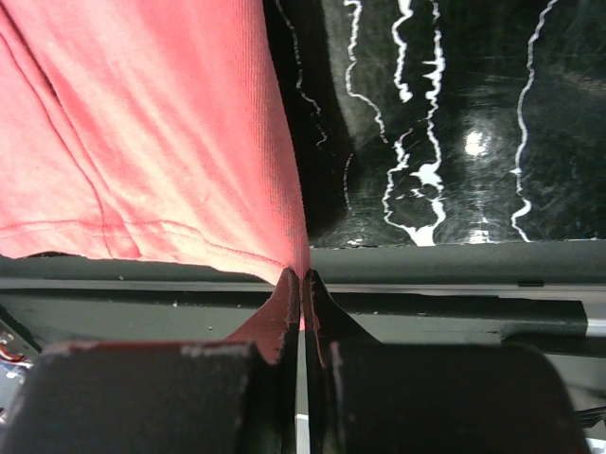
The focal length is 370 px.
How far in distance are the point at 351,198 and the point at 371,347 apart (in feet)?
0.398

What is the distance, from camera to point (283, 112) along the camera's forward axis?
0.130 meters

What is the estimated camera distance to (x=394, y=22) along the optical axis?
0.358ft

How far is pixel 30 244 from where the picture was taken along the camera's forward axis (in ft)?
0.791

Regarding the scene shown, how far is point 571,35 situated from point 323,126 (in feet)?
0.252

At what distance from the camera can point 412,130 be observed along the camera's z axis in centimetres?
12.8

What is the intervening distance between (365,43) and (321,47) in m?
0.015

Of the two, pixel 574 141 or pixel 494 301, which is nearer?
pixel 574 141

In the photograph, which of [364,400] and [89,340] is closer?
[364,400]

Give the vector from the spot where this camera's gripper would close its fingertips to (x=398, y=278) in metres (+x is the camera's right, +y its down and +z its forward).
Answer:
(0.047, 0.004, 0.033)

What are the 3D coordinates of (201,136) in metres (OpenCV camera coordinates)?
(-0.042, -0.038, 0.149)

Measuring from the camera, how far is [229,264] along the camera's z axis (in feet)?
0.603

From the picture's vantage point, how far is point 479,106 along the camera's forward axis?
116mm

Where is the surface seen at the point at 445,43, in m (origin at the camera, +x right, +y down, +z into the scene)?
(0.041, -0.055, 0.109)

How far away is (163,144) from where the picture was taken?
0.158 meters

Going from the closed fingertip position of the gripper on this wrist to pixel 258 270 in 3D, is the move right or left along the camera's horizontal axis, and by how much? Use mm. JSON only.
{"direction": "left", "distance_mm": 21}

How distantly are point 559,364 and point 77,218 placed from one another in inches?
10.12

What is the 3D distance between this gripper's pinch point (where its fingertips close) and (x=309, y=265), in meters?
0.006

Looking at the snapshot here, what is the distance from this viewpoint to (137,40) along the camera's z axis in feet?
0.434

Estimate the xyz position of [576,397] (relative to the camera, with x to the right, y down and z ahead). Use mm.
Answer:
(127, 78, 172)

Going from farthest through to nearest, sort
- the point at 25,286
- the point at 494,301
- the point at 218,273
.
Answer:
the point at 25,286
the point at 218,273
the point at 494,301

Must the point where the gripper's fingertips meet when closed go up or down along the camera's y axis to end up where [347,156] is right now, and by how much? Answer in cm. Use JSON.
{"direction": "up", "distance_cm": 4.8}

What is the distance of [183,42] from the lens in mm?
129

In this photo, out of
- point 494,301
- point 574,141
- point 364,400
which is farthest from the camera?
point 494,301

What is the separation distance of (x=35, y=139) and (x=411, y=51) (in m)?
0.178

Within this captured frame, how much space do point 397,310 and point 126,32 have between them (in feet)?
0.548

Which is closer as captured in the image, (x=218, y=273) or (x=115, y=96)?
(x=115, y=96)
